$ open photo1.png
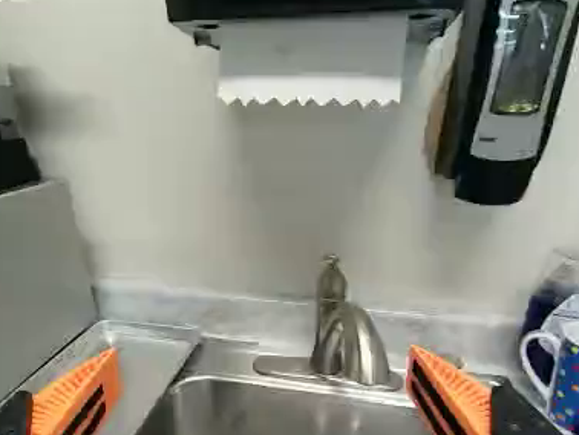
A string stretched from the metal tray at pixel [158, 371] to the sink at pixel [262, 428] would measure 21.4 cm.
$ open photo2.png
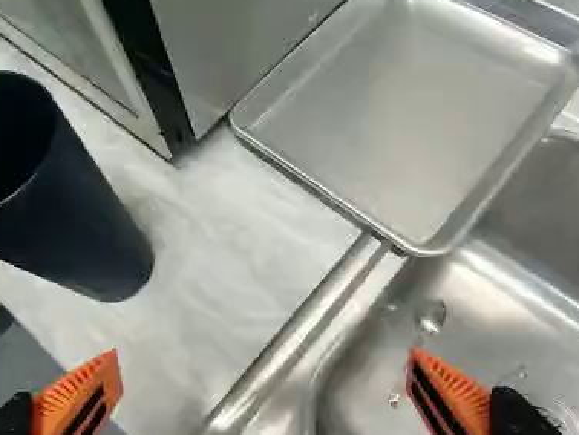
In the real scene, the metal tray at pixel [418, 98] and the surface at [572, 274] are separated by 30.3 cm, point to point.
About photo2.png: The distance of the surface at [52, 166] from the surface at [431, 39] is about 42.3 cm.
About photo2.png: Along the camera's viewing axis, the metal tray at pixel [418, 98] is 40.8 cm out.
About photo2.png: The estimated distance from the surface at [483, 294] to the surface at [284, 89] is 37.9 cm.
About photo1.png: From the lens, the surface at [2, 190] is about 53.2 cm away.
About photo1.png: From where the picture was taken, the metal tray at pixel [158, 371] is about 61.0 cm away.
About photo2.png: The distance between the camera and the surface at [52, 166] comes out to 16.7 cm.
